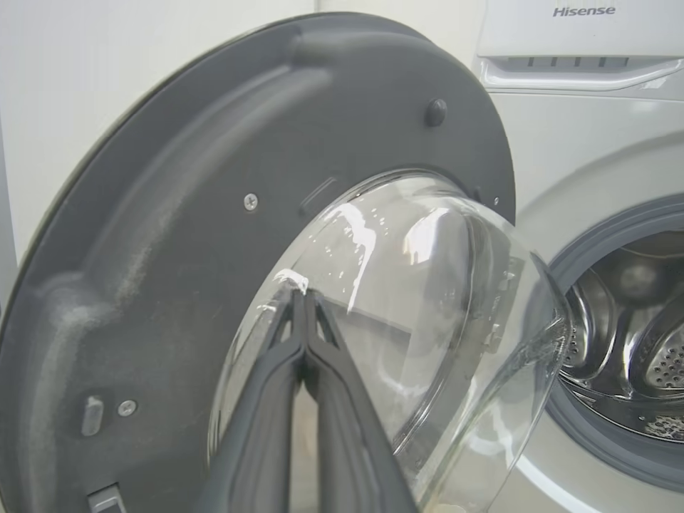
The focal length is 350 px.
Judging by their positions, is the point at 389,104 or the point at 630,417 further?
the point at 630,417

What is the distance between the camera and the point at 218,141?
0.094 m

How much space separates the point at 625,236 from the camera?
38.6 centimetres

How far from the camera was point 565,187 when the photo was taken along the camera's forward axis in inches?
15.49

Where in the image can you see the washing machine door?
[166,236]

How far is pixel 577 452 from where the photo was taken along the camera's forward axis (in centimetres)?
45.9

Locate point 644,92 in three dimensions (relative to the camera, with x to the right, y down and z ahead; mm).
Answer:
(287, -157, 351)

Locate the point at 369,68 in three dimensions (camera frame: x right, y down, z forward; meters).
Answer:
(0.009, -0.064, 0.119)

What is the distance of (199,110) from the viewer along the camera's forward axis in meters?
0.093

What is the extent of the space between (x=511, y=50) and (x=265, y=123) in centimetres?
39.2

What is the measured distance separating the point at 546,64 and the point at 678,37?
0.108 m

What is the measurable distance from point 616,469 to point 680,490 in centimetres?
6.2

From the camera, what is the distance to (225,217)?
0.342ft

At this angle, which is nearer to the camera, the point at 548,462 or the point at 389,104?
the point at 389,104

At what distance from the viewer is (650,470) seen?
0.424 m

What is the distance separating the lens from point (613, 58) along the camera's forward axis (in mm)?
358

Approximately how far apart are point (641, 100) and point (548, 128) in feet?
0.258

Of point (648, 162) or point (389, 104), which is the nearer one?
point (389, 104)
